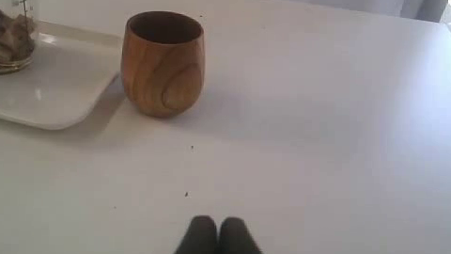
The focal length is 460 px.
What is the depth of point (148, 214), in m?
0.324
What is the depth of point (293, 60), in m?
0.544
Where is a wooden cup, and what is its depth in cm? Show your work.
Location: (163, 62)
Edges: (163, 11), (163, 118)
Size in the image = 118 - 11 = 107 px
Real size ~ 9.5 cm
Depth = focal length * real size / size in the image = 460 * 9.5 / 107 = 40.8 cm
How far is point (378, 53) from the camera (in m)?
0.586
